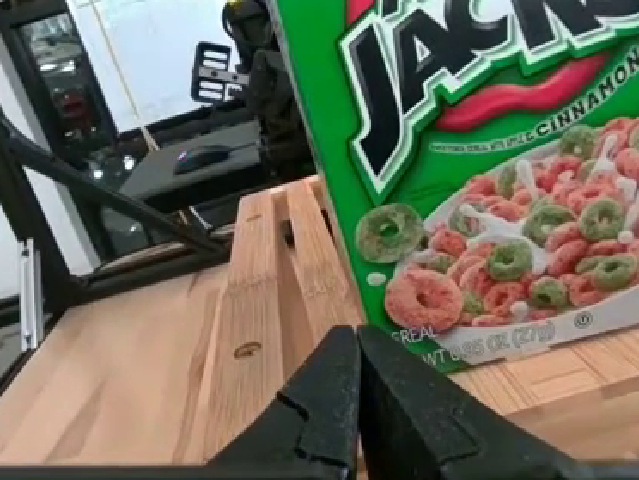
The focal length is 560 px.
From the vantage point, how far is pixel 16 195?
0.713 meters

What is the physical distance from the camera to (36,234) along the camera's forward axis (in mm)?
740

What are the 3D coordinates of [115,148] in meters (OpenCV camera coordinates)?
(-1.318, -0.588, 3.577)

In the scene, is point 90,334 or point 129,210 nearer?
point 90,334

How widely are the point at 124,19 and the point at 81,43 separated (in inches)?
12.64

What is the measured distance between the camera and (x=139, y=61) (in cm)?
336.5

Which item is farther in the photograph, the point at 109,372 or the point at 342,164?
the point at 109,372

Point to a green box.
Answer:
[521,133]

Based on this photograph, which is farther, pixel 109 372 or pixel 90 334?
pixel 90 334

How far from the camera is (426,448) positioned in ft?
0.205

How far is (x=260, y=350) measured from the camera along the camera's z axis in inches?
6.11

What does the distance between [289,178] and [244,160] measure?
1.421 feet

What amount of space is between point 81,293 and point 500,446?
2.642 feet

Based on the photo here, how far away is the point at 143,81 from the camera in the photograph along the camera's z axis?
341.0 centimetres

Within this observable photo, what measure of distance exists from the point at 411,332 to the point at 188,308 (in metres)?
0.545

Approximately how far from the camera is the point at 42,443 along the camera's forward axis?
0.461 m

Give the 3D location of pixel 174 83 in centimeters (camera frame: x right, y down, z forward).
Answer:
(-89.2, -95.8, 340.9)

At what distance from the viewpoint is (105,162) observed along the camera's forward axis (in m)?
3.594
